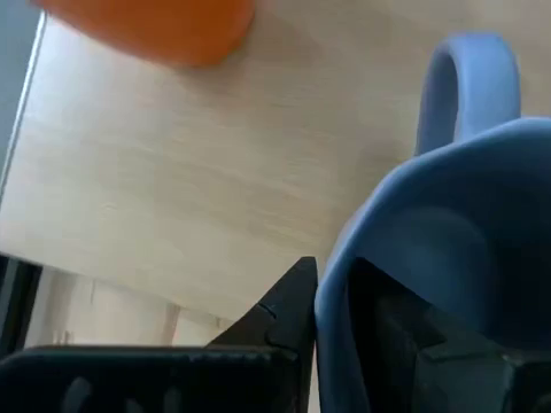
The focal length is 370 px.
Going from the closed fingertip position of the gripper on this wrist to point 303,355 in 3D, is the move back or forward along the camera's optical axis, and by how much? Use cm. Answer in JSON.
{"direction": "back", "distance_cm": 4.4}

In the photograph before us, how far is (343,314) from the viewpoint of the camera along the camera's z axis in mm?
84

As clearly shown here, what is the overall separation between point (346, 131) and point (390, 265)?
0.253 ft

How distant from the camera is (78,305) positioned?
24.4 centimetres

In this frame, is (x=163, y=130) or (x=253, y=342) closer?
(x=253, y=342)

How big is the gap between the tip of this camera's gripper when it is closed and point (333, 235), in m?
0.064

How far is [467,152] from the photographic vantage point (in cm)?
7.9

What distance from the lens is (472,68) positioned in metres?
0.085

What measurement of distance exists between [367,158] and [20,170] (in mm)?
181

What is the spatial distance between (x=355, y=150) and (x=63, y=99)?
154mm

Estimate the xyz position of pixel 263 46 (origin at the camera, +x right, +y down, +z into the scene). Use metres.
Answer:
(-0.006, -0.078, 0.183)

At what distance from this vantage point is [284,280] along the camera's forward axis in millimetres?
88

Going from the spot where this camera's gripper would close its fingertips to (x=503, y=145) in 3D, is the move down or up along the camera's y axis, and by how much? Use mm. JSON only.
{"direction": "up", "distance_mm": 33}

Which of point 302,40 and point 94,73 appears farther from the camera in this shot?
point 94,73

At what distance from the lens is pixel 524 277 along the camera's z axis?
0.388 ft

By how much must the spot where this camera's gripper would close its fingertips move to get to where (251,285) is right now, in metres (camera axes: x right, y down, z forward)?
(-0.029, 0.017, 0.070)

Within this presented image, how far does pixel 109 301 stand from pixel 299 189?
0.148 meters

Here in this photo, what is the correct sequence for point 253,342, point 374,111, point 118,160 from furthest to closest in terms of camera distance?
point 118,160 > point 374,111 > point 253,342

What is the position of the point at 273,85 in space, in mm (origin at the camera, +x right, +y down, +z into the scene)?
(-1, -59, 181)

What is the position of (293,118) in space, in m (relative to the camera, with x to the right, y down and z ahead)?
(0.009, -0.042, 0.178)

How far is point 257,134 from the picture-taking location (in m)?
0.181

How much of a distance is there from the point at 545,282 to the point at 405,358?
0.261ft

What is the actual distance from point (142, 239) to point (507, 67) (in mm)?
168

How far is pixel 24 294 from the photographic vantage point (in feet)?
0.798

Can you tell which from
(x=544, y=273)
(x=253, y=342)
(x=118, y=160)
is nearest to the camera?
(x=253, y=342)

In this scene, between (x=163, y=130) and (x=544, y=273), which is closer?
(x=544, y=273)

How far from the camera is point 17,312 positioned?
0.242 meters
